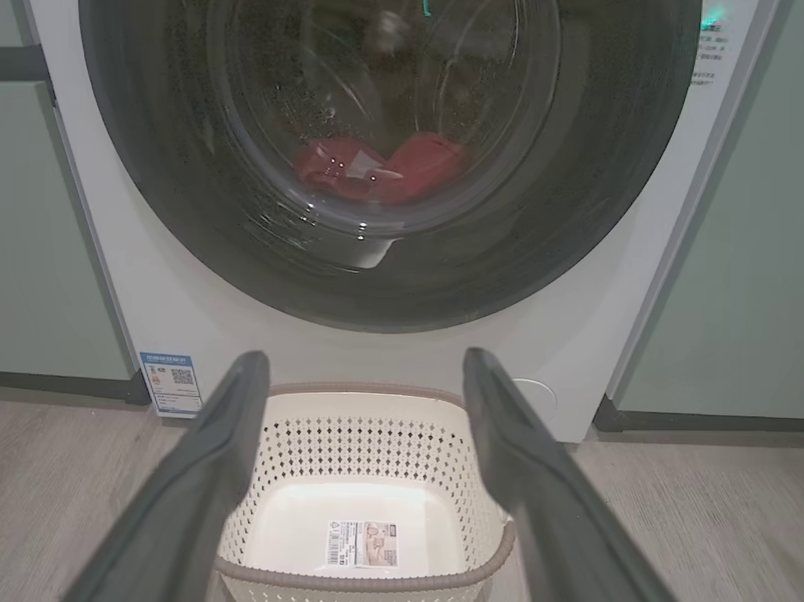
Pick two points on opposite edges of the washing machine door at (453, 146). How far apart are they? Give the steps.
True size ≈ 49.9 cm
Opposite edges: (113, 146), (667, 146)
Size in the image = 667 − 113 = 554 px
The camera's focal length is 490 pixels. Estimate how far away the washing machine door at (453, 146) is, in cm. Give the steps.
Depth = focal length × true size ÷ size in the image = 490 × 49.9 ÷ 554 = 44.1 cm
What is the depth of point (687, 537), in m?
0.64
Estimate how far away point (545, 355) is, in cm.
62.2
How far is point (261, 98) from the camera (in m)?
0.51
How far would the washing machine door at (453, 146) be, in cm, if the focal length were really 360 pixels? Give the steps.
Depth = focal length × true size ÷ size in the image = 360 × 49.9 ÷ 554 = 32.4 cm
